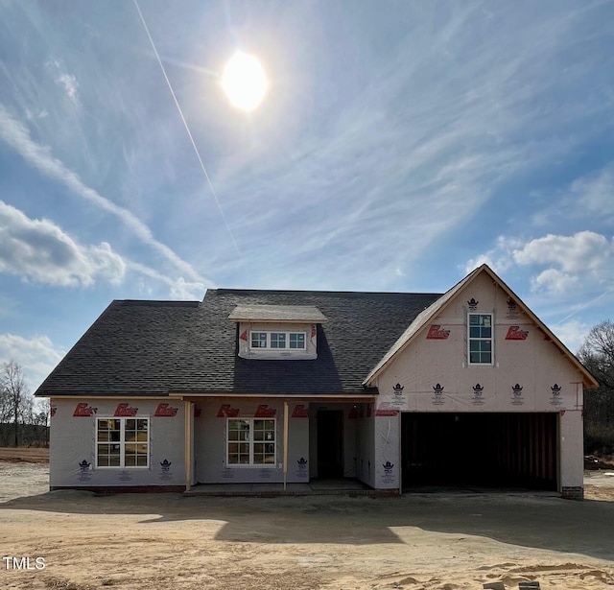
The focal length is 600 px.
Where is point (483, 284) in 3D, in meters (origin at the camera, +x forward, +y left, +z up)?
(16.59, -4.90, 0.29)

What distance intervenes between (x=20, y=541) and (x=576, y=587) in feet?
25.8

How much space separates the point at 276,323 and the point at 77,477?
7092 millimetres

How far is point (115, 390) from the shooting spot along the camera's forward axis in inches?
652

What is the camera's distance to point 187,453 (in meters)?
15.6

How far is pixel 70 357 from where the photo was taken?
59.1 ft

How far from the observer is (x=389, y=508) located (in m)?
14.2

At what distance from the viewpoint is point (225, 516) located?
41.4ft

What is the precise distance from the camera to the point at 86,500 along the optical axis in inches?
593

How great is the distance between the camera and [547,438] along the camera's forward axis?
17.9 m

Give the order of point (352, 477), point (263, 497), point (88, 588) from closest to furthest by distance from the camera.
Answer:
point (88, 588) → point (263, 497) → point (352, 477)

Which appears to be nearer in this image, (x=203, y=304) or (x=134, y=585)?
(x=134, y=585)

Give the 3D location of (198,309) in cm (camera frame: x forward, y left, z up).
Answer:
(2186, 399, -53)

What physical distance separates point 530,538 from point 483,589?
14.3 ft

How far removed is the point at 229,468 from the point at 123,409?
349 cm

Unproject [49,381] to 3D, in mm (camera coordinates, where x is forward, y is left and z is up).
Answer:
(16734, 7233, -2424)

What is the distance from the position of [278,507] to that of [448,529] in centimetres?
436

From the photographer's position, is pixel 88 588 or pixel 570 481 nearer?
pixel 88 588

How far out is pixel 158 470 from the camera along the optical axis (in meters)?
16.7

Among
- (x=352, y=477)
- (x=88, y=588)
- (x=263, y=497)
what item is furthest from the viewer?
(x=352, y=477)

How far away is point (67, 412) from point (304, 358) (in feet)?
22.7

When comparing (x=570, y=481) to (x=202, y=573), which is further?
(x=570, y=481)

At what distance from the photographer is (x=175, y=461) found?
1677cm
